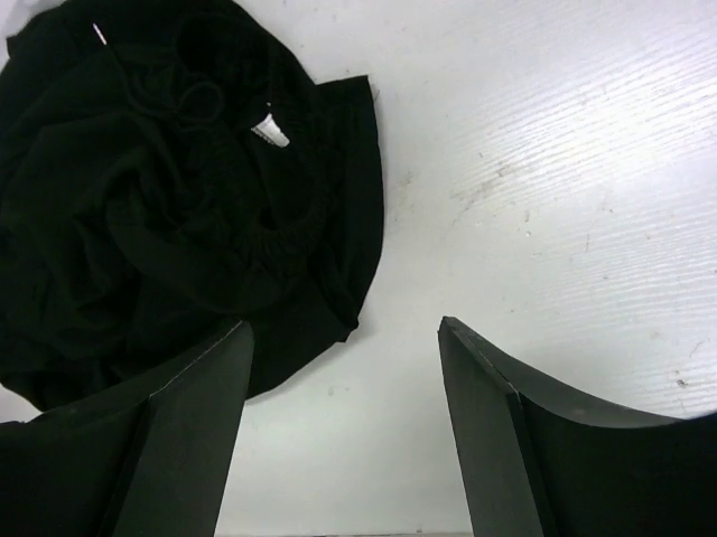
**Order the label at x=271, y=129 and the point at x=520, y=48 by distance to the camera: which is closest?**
the point at x=520, y=48

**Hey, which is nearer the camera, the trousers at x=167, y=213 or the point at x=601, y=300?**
the point at x=601, y=300

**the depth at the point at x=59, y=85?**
37.9 centimeters

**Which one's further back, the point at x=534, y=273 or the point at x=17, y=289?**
the point at x=17, y=289

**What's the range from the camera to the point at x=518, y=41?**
28.0 centimeters

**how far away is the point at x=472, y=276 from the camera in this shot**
30.0 centimeters

